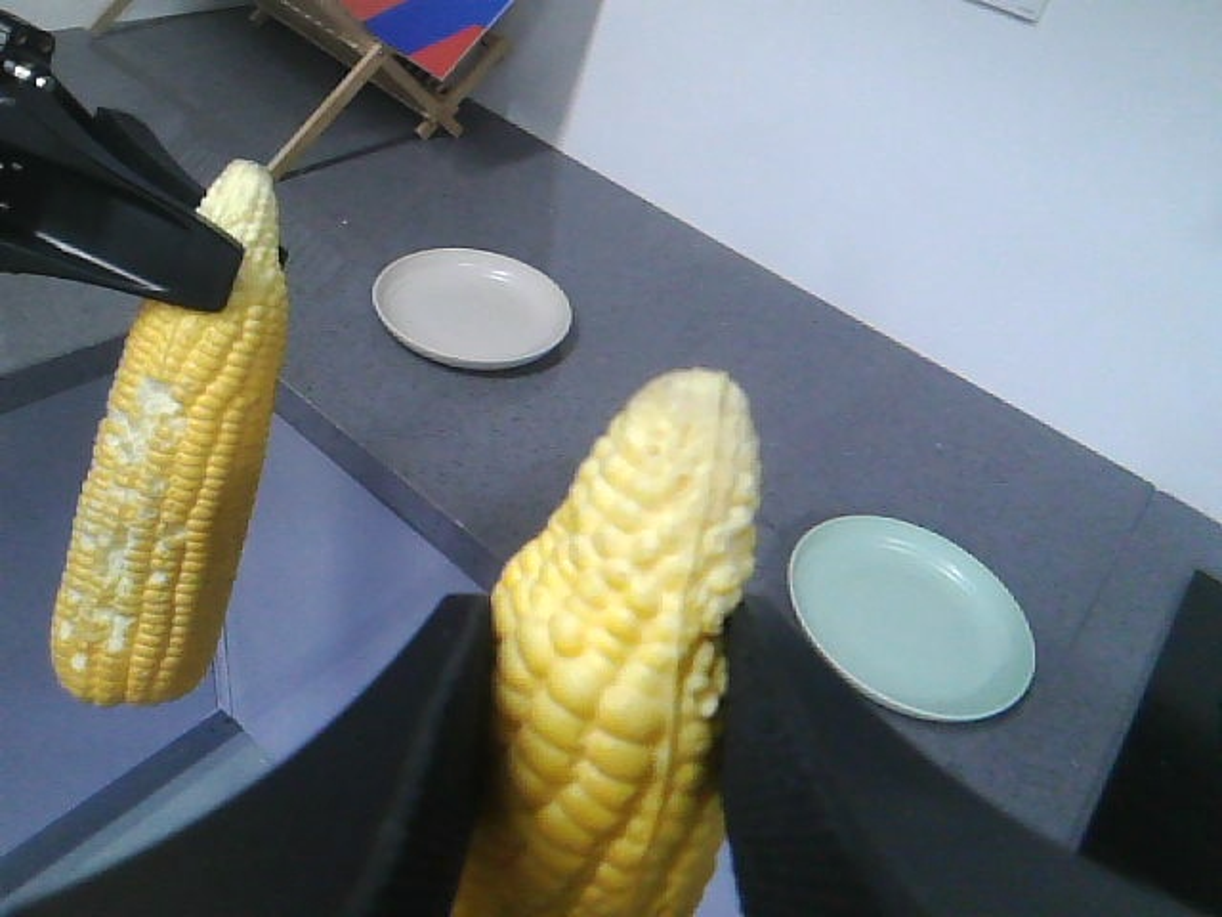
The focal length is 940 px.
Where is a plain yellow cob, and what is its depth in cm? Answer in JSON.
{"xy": [167, 495], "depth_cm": 28.9}
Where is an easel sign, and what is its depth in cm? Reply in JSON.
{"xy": [434, 33], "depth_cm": 106.7}
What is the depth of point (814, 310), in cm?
112.1
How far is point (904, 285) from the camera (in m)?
1.072
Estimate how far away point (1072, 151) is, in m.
0.905
